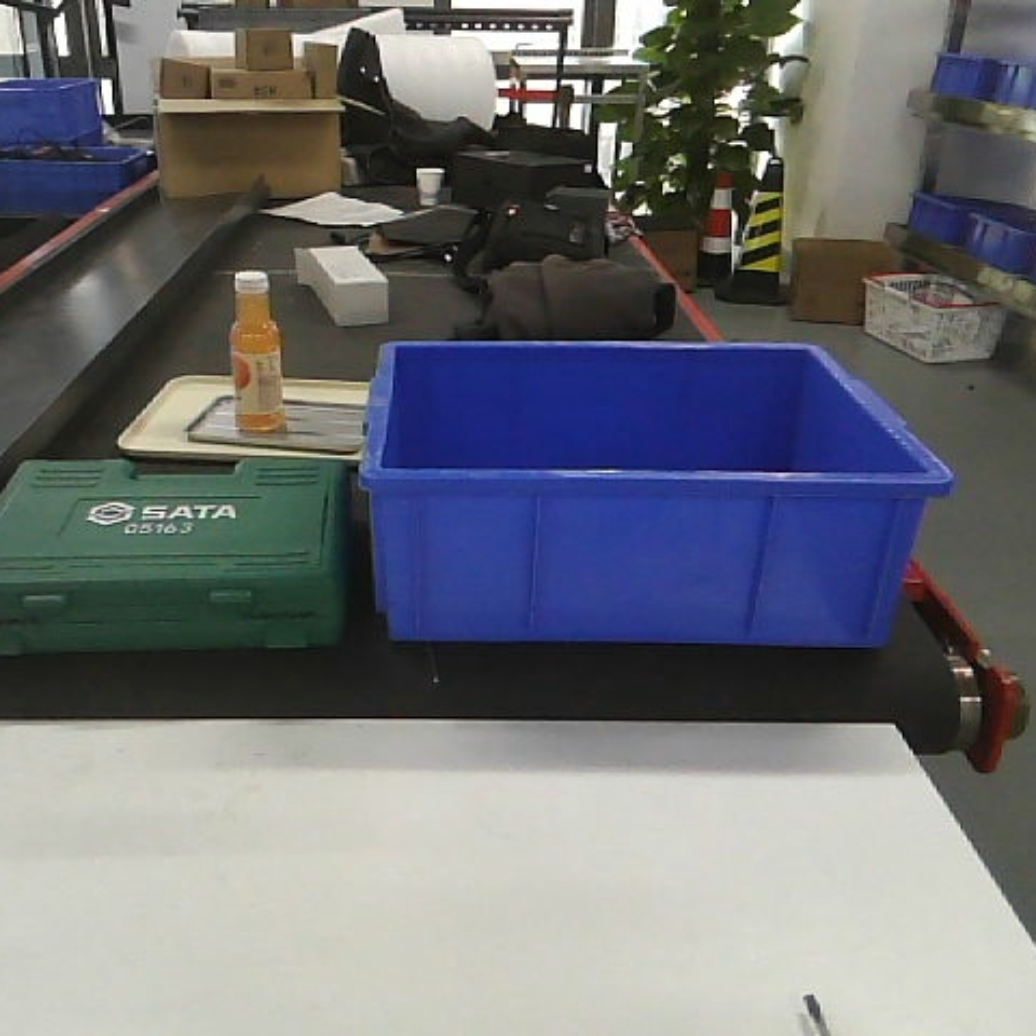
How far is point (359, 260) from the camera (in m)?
1.895
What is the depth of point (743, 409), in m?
1.175
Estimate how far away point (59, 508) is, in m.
1.029
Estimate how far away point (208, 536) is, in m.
0.983
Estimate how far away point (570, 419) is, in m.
1.184
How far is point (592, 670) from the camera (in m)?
0.931
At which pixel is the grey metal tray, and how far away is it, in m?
(309, 424), 1.387 m
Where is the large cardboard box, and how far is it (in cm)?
(206, 147), 268.4 cm
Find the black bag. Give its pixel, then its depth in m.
(568, 221), 2.120 m
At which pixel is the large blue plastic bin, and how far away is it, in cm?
(547, 495), 86.3 cm
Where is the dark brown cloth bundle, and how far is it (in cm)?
(560, 296), 157.2 cm
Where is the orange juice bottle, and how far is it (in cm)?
(255, 355), 131.7 cm
